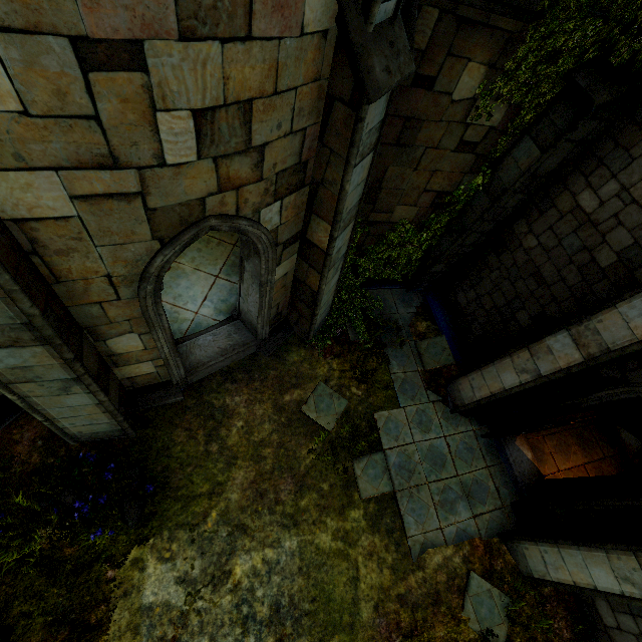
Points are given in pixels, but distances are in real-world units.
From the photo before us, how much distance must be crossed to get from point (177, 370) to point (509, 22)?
24.9 ft

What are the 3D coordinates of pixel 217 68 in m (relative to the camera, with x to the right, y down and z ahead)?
(-0.82, -1.99, 2.53)

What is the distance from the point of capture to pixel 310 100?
346 centimetres

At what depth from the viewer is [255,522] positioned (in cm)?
583

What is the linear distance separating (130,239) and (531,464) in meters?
8.78

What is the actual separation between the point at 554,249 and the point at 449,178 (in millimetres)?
2458

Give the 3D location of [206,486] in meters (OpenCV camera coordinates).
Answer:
(-2.10, 3.02, 5.87)

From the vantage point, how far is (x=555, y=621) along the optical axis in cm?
579

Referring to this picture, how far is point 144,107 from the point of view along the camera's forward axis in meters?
2.46

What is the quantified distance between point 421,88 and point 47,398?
7.00 meters

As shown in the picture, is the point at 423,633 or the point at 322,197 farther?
the point at 423,633

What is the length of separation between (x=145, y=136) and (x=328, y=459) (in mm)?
6147

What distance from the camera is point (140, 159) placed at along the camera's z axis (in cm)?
274

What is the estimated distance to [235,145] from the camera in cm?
313

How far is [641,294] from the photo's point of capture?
14.6 feet

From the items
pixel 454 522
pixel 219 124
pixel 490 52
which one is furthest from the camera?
pixel 454 522

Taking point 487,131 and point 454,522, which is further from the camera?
point 454,522

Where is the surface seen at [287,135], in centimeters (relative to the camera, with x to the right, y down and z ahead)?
(-37, -204, 354)

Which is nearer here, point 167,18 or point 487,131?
point 167,18

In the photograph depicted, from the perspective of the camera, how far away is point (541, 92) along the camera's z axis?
5363 mm

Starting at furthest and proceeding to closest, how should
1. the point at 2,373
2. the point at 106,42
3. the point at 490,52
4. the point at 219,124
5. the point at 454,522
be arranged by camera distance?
the point at 454,522 → the point at 490,52 → the point at 2,373 → the point at 219,124 → the point at 106,42

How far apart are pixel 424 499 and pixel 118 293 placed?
261 inches

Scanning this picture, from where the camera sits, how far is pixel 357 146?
3740 mm
